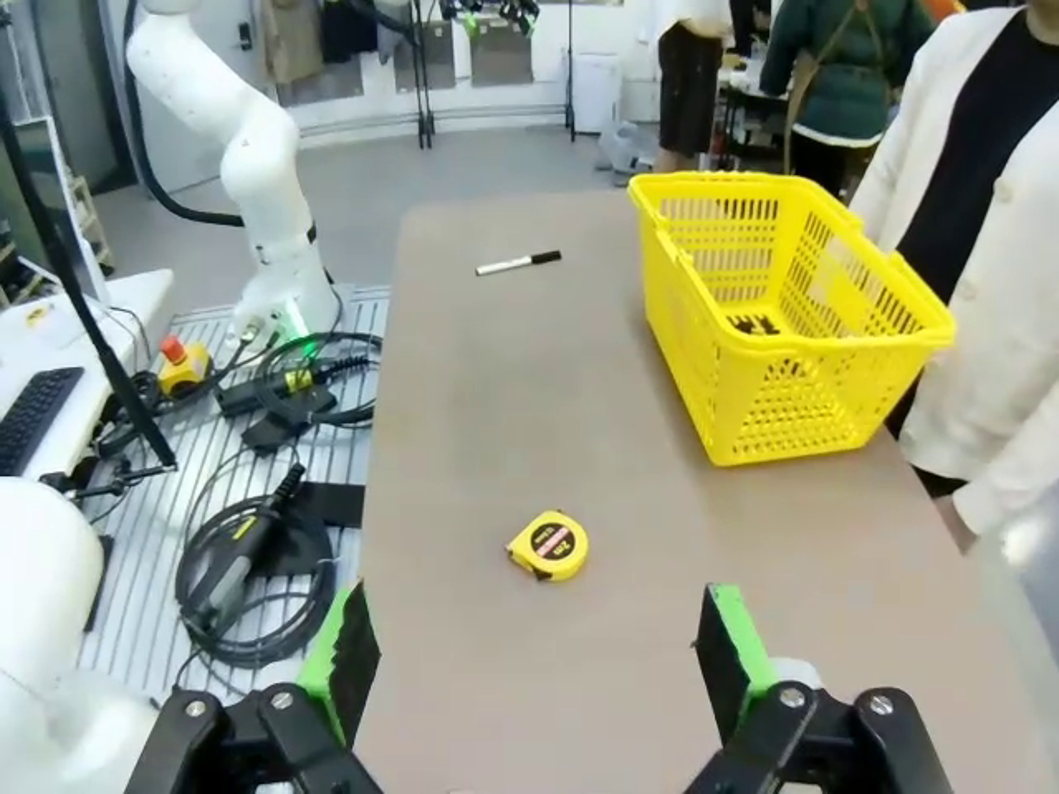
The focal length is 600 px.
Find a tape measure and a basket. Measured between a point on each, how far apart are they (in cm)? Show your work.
Tape measure: pixel (550, 546), depth ≈ 51.3 cm
Basket: pixel (763, 268), depth ≈ 76.0 cm
Gap in the image plane ≈ 43.3 cm
Depth gap = 76.0 − 51.3 = 24.7 cm
Straight-line distance = √(gap in the image plane² + depth gap²) = √(43.3² + 24.7²) = 49.8 cm
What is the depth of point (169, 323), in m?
1.080
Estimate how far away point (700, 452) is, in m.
0.614
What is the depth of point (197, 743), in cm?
7.9
